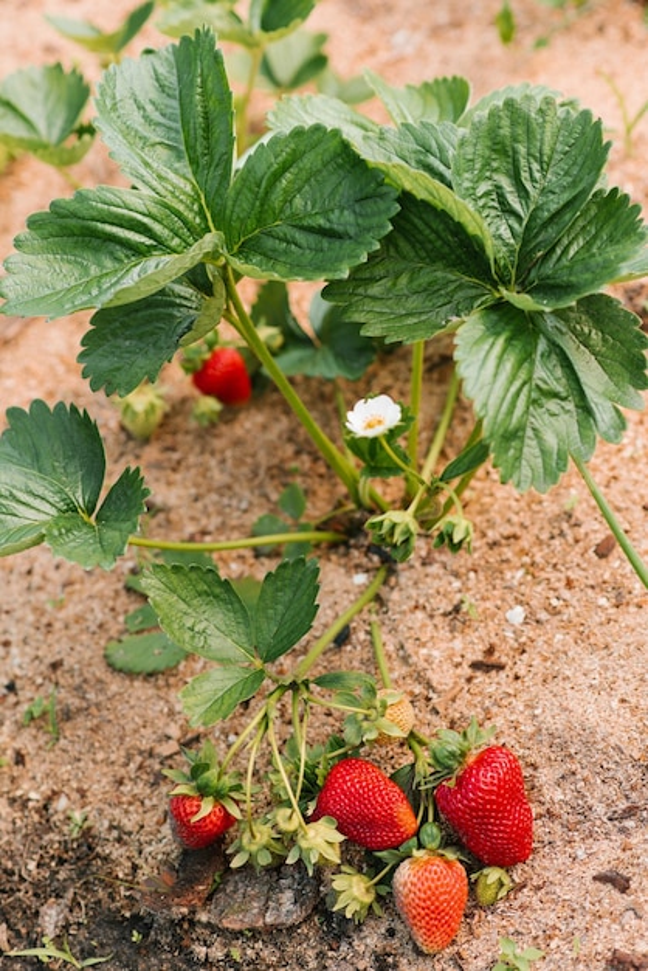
The green strawberry leaf at column 172, row 126 — depth? Use a full sentence.
=> From the viewpoint of this photo, the green strawberry leaf at column 172, row 126 is 496 millimeters away.
Find the distance between the small green sprout at column 58, row 954 and the small red strawberry at column 484, row 796. Use a full sentence.
=> A string stretched from the small green sprout at column 58, row 954 to the small red strawberry at column 484, row 796 would measure 145 millimeters.
How much distance separates the camera from the small red strawberry at column 484, row 796? Use a full sentence.
=> The small red strawberry at column 484, row 796 is at a depth of 475 millimeters.
What distance separates the small green sprout at column 58, row 954 from the camera? Use a full sentence.
=> The range from the camera to the small green sprout at column 58, row 954 is 514 millimeters.
How far is it from the green calyx at column 206, row 780 over to the green stem at column 290, row 391? Use a full sentence.
=> Taking depth into account, the green calyx at column 206, row 780 and the green stem at column 290, row 391 are 125 millimeters apart.
So how far away from us is the green stem at column 290, row 391 in this picture? Use a full sentence.
=> Measured from the camera, the green stem at column 290, row 391 is 531 millimeters away.
Straight-line distance, the spot at pixel column 548, row 666 to the green strawberry leaf at column 172, row 126? Use a full sentence.
=> The direct distance between the spot at pixel column 548, row 666 and the green strawberry leaf at column 172, row 126 works out to 202 millimeters.
